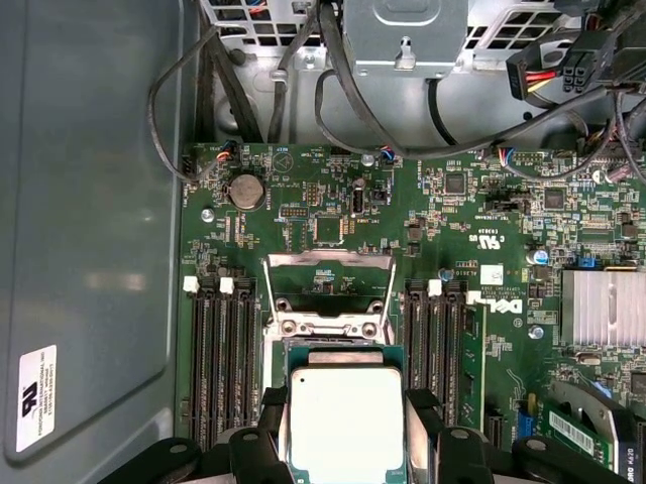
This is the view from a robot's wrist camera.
Tell me if pixel (165, 183) is farther away than pixel (463, 442). Reply YES or NO. Answer: YES
which is nearer, pixel (470, 171) or pixel (70, 424) Answer: pixel (70, 424)
Please tell me whether pixel (523, 115) or pixel (55, 23) is farther from the camera. Answer: pixel (523, 115)
Camera-to-pixel (599, 380) range? Measure in mm. Number only. Answer: 229
I'm wondering how far pixel (165, 183) is from pixel (470, 171). Measure in mm. Number only. Answer: 177
